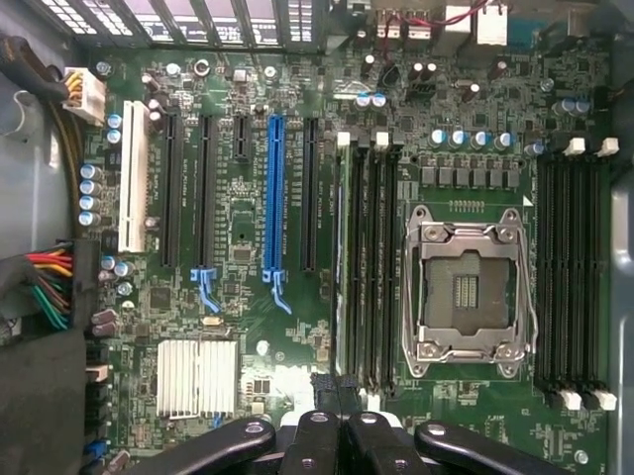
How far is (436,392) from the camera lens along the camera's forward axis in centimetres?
23.4

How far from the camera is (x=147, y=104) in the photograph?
0.765 feet

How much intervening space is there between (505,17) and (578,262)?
0.487 ft

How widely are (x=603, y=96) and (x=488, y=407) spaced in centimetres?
20.6

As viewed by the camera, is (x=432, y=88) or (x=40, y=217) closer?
(x=40, y=217)

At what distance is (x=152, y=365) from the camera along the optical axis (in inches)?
9.07

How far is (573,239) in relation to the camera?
23.5 centimetres

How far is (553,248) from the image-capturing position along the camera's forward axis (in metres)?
0.237

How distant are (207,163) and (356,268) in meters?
0.106

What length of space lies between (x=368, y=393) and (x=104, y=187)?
19.7 centimetres

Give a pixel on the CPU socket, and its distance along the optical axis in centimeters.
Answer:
(466,287), 23.3 centimeters

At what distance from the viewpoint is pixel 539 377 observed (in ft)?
0.761

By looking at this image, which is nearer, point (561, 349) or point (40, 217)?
point (40, 217)

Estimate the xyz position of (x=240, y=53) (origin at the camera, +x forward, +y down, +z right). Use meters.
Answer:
(0.236, -0.115, -0.046)

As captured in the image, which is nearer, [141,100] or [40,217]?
[40,217]

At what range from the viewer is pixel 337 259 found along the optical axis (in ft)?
0.764

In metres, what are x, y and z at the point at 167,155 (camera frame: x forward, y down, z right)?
(0.225, -0.050, -0.086)

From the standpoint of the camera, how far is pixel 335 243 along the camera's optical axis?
23.4cm
